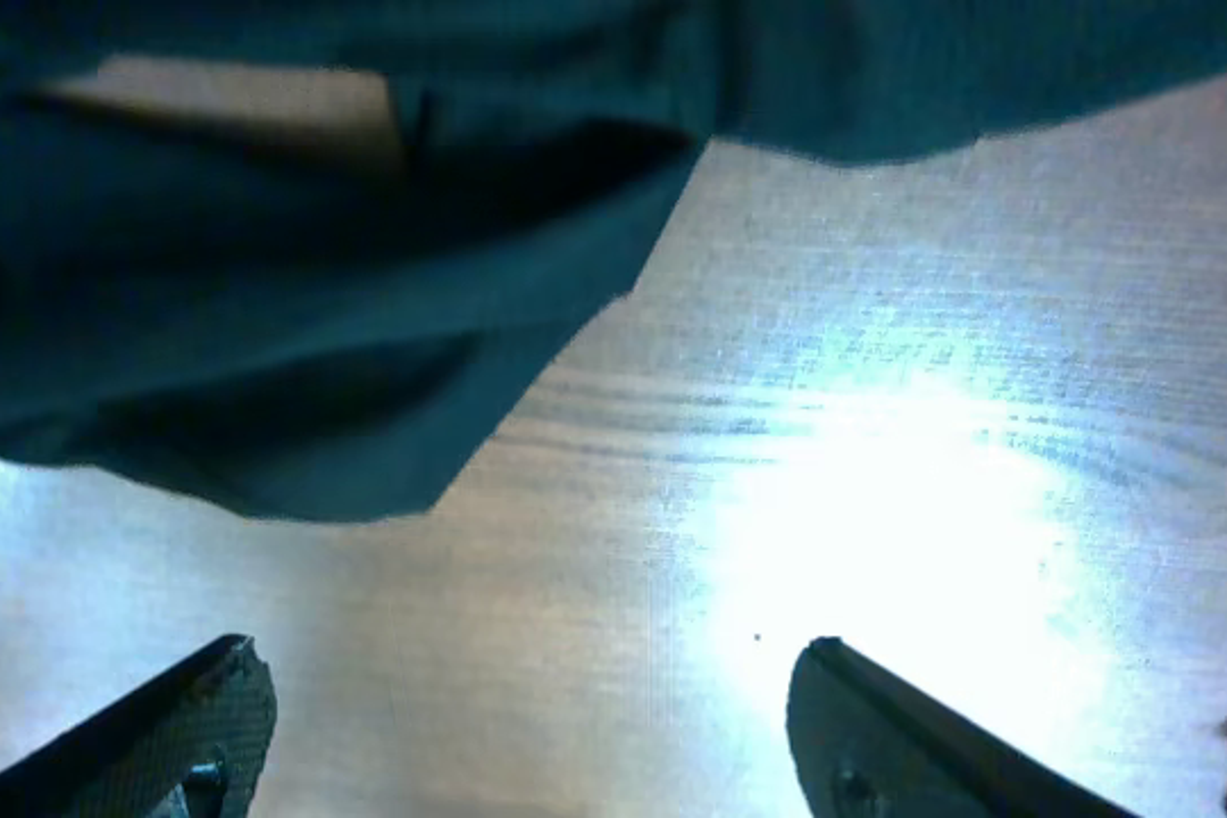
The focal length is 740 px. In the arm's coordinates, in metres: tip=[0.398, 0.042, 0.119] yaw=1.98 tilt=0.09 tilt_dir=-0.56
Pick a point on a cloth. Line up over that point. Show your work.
Cloth: at (223, 319)
Where the gripper would land: (563, 326)
Offset right in the picture ≈ -0.094 m
Offset up in the picture ≈ 0.003 m
Picture right, in the arm's axes = (cos(yaw), sin(yaw)) = (cos(1.98), sin(1.98)) = (-0.398, 0.917)
Picture up, in the arm's axes = (-sin(yaw), cos(yaw)) = (-0.917, -0.398)
Move = offset right × picture right + offset up × picture up = -0.094 × (-0.398, 0.917) + 0.003 × (-0.917, -0.398) = (0.035, -0.087) m
New position = tip + move = (0.398, 0.042) + (0.035, -0.087) = (0.433, -0.045) m
Length of the move = √(0.035² + (-0.087)²) = 0.094 m
Lined up before moving (within 0.02 m)? 0.094 ≥ 0.02, so no
